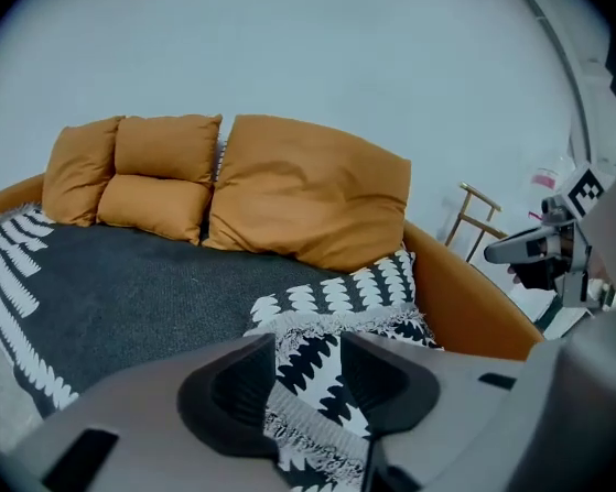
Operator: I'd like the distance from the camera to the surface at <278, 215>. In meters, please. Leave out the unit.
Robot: 0.360
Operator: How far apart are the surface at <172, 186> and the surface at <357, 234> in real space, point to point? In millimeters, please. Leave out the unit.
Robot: 475
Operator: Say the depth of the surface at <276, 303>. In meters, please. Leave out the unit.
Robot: 0.245
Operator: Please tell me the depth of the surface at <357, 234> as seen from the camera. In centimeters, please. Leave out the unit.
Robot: 38.0
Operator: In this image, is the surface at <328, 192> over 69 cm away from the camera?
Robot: No
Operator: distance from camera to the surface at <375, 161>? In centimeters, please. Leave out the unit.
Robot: 38.2
